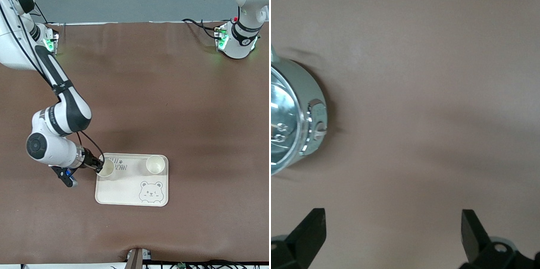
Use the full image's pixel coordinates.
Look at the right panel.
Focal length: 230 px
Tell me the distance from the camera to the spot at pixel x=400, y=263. Roughly 639 millimeters
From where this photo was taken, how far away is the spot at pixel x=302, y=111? Roughly 430 millimeters
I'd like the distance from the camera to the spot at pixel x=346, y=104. Roughly 553 millimeters
